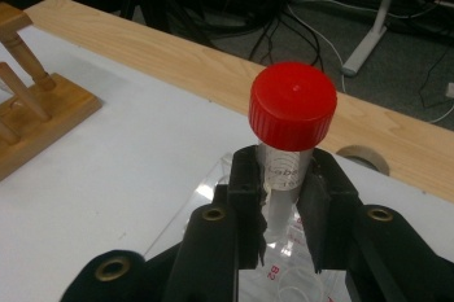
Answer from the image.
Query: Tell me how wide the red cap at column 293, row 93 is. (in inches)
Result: I'd put it at 0.7 inches.
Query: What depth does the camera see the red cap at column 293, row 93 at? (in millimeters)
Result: Maybe 54 millimeters.
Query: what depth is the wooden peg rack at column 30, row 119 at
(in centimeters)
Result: Depth: 24.7 centimeters.
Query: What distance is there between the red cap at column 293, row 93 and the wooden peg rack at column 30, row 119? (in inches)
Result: It's about 11.1 inches.
